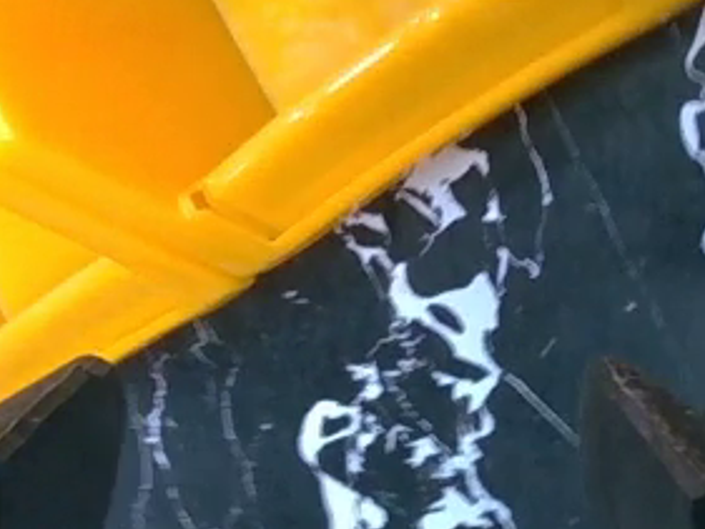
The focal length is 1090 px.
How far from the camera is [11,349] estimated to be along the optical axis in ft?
0.87

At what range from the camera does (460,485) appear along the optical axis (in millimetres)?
262

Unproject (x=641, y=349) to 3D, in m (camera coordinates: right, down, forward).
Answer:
(0.062, 0.018, 0.230)

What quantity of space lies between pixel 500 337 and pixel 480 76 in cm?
7.3

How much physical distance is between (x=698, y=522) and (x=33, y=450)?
0.07 metres

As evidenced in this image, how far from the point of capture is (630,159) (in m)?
0.22

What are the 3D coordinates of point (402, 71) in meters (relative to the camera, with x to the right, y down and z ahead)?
(0.009, -0.035, 0.194)

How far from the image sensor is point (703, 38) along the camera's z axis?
20.8 cm

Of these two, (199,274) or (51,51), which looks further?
(199,274)

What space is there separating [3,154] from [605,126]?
118 millimetres

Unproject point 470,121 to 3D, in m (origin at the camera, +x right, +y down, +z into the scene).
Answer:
(0.022, -0.027, 0.203)

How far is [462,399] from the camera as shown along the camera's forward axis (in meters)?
0.26

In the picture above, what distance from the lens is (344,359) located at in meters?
0.27

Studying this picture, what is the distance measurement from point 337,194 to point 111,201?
44 millimetres

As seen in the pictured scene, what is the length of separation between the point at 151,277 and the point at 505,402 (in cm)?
8.5

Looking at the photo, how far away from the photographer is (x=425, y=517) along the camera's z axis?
0.27 metres

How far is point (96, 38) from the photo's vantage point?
225mm

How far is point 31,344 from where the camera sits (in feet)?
0.87

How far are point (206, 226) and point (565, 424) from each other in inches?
3.60

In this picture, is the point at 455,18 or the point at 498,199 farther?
the point at 498,199

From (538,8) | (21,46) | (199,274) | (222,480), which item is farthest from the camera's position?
(222,480)

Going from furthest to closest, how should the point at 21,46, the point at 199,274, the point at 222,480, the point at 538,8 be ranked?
the point at 222,480
the point at 199,274
the point at 21,46
the point at 538,8

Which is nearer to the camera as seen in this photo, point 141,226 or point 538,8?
point 538,8
